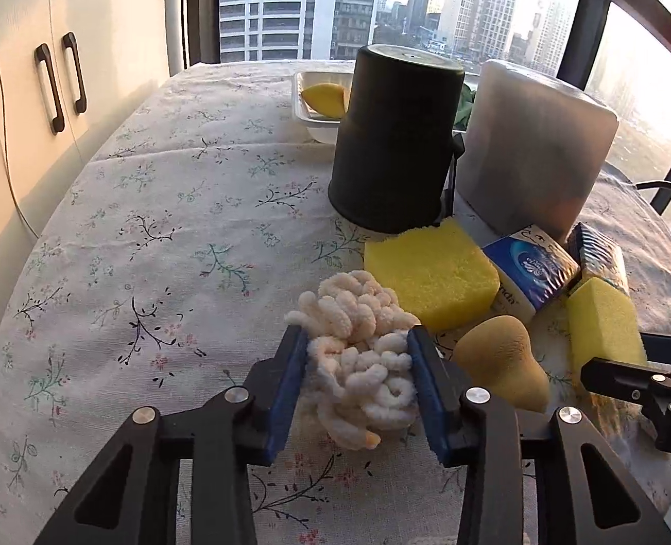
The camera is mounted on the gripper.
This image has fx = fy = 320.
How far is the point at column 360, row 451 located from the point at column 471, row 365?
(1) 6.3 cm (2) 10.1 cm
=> (1)
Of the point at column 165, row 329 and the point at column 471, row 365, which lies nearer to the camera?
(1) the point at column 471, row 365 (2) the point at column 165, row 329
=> (1)
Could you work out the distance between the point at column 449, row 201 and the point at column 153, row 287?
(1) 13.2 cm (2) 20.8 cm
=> (2)
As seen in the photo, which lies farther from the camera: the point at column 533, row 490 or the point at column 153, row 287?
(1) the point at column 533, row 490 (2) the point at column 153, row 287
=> (2)
